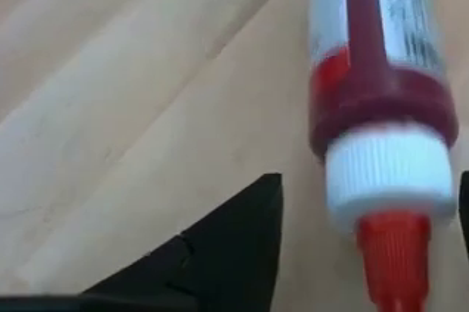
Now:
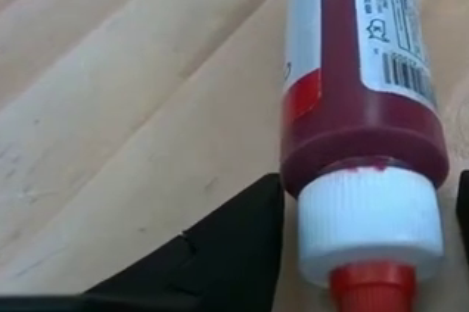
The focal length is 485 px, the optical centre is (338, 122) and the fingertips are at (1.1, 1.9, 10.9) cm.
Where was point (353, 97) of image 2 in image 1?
[377, 68]
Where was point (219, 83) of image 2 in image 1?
[240, 65]
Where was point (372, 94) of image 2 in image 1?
[394, 66]
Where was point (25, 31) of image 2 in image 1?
[49, 19]
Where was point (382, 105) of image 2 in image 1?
[402, 75]
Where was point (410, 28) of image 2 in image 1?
[424, 9]
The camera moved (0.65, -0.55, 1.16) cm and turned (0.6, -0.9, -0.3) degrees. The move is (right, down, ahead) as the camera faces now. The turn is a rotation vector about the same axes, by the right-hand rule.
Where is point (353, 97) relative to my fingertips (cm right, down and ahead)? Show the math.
In image 1: (377, 68)
Lens distortion: small
Corrected for the turn = (377, 68) rotated by (-0.6, 0.9, 0.3) degrees = (385, 73)
Shift in x = 385 - 353 = 32 px
Pixels from centre = 385 - 338 = 47 px
Depth = (focal length * move right - pixels from centre * move ahead) / shift = (485 * 0.65 - 47 * 1.16) / 32 = (315.25 - 54.52) / 32 = 260.73 / 32 = 8.1 cm
Right of the camera = (x - centre x) * depth / focal length = (353 - 338) * 8.1 / 485 = 0.3 cm
Down from the camera = (y - centre y) * depth / focal length = (97 - 122) * 8.1 / 485 = -0.4 cm
From the fingertips = (right, down, depth) - fingertips = (0.3, -0.4, 8.1) - (1.1, 1.9, 10.9) = (-0.8, -2.3, -2.8) cm
Between the fingers? no
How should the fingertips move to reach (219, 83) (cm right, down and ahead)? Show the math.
In image 1: (240, 65)
Lens distortion: small
Corrected for the turn = (240, 65) rotated by (-0.6, 0.9, 0.3) degrees = (248, 70)
Shift in x = 248 - 219 = 29 px
Pixels from centre = 248 - 338 = -90 px
Depth = (focal length * move right - pixels from centre * move ahead) / shift = (485 * 0.65 - (-90) * 1.16) / 29 = (315.25 - (-104.4)) / 29 = 419.65 / 29 = 14.5 cm
Right of the camera = (x - centre x) * depth / focal length = (219 - 338) * 14.5 / 485 = -3.6 cm
Down from the camera = (y - centre y) * depth / focal length = (83 - 122) * 14.5 / 485 = -1.2 cm
From the fingertips = (right, down, depth) - fingertips = (-3.6, -1.2, 14.5) - (1.1, 1.9, 10.9) = (-4.7, -3.1, 3.6) cm
Between the fingers? no
